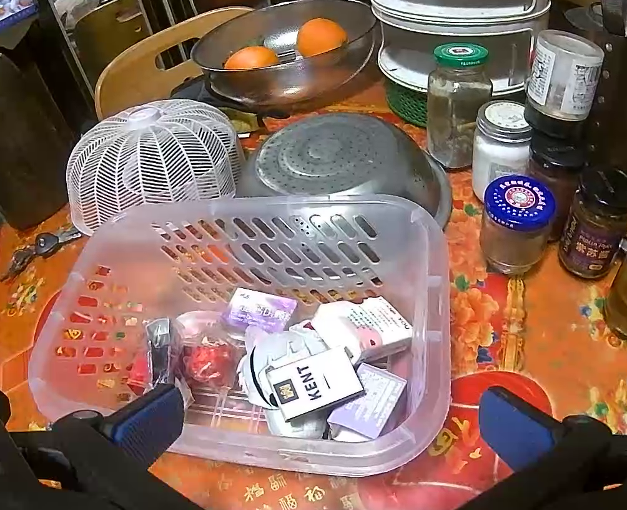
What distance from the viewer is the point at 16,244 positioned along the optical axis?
2.056ft

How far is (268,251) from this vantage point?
0.386 metres

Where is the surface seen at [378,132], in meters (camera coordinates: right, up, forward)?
(0.069, 0.134, 0.490)

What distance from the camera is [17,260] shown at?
58.1cm

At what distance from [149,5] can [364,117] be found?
0.815 m

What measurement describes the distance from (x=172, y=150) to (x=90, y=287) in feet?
0.602

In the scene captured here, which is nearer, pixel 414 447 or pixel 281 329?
pixel 414 447

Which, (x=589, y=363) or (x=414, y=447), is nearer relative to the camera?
(x=414, y=447)

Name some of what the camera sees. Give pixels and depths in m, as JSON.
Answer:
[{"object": "upturned metal colander", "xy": [344, 159], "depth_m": 0.470}, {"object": "purple box", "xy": [258, 309], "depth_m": 0.395}, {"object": "red-wrapped candy", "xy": [205, 362], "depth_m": 0.364}, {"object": "KENT cigarette pack", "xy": [315, 384], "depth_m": 0.306}]

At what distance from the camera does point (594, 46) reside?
0.333 m

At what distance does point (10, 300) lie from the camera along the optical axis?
21.47 inches

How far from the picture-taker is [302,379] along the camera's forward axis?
306mm

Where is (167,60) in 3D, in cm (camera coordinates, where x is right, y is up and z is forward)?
(-30.3, 40.2, 87.1)

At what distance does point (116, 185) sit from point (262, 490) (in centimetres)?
33.3

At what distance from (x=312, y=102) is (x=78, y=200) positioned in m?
0.356

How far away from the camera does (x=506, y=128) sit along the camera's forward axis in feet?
1.335

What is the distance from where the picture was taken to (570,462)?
6.8 centimetres

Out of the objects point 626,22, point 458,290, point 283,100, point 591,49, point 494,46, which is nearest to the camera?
point 626,22
